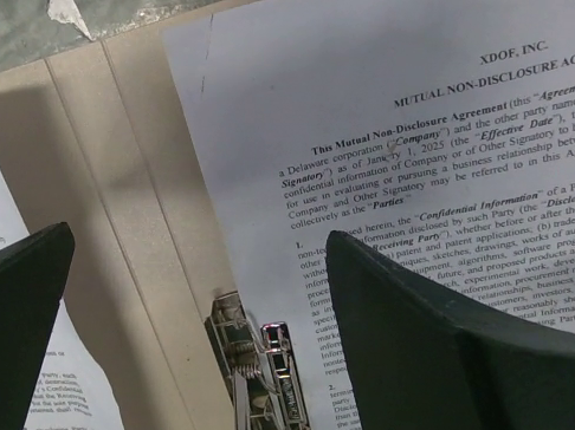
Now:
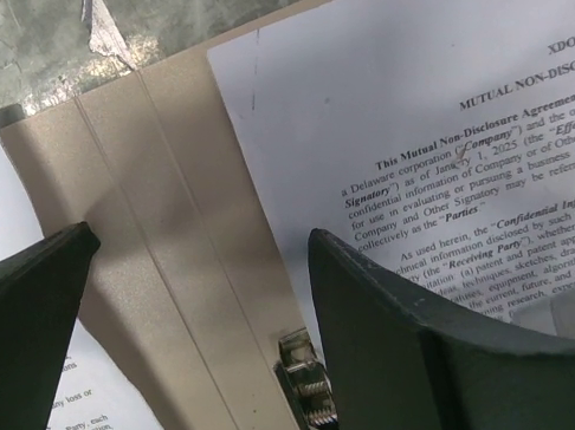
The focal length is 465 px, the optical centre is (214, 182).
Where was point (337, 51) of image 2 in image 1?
[274, 27]
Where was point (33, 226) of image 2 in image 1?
[0, 174]
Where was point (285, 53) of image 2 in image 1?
[225, 28]
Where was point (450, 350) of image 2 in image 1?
on the gripper
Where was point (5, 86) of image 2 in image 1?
out of view
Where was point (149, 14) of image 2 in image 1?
out of view
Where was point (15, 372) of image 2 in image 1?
on the gripper
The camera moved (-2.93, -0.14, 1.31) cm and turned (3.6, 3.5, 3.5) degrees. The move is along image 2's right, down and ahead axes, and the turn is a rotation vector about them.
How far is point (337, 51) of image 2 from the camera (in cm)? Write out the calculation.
Match in image 1: (274, 27)
Lens distortion: small
Corrected for the turn = (274, 27) rotated by (-3.6, -3.5, -3.5) degrees = (236, 57)
Parallax in x = 236 - 337 = -101 px
Pixels from centre = 236 - 214 = 22 px
Depth = (focal length · move right - pixels from centre · move ahead) / parallax = (465 · (-2.93) - 22 · 1.31) / (-101) = (-1362.45 - 28.82) / (-101) = -1391.27 / (-101) = 13.8 cm
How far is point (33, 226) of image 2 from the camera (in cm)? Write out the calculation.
Match in image 1: (0, 174)
Lens distortion: small
Corrected for the turn = (0, 174) rotated by (-3.6, -3.5, -3.5) degrees = (-35, 218)
Parallax in x = -35 - 33 = -68 px
Pixels from centre = -35 - 214 = -249 px
Depth = (focal length · move right - pixels from centre · move ahead) / parallax = (465 · (-2.93) - (-249) · 1.31) / (-68) = (-1362.45 - (-326.19)) / (-68) = -1036.26 / (-68) = 15.2 cm
